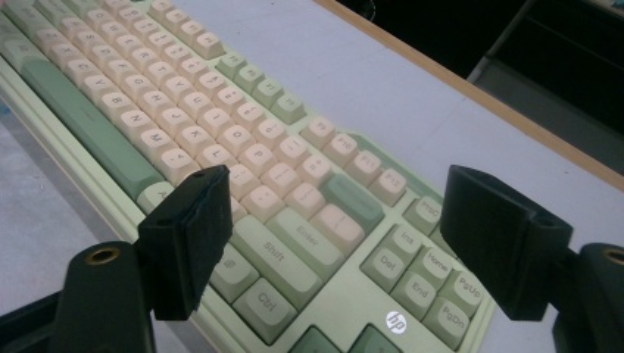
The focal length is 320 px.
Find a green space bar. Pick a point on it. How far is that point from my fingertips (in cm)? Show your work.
Where the fingertips would meet: pixel (336, 195), depth ~ 11.2 cm
Green space bar: pixel (136, 174), depth ~ 15.8 cm
Forward = object depth - fingertip depth = 15.8 - 11.2 = 4.6 cm
Right of the fingertips ~ -9.6 cm
Down from the fingertips ~ -0.8 cm
Straight-line distance = sqrt(forward**2 + right**2 + down**2) = sqrt(4.6**2 + (-9.6)**2 + (-0.8)**2) = 10.7 cm
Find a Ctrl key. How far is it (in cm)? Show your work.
Pixel: (267, 312)
Edges: (246, 291), (283, 329)
Apparent span = sqrt((283 - 246)**2 + (329 - 291)**2) = 53 px
Actual span ~ 2.2 cm
Distance = focal length * actual span / apparent span = 320 * 2.2 / 53 = 13.3 cm
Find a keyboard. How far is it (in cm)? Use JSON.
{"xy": [146, 103], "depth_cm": 19.1}
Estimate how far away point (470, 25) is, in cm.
144.9
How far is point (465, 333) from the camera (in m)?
0.15
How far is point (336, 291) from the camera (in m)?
0.15
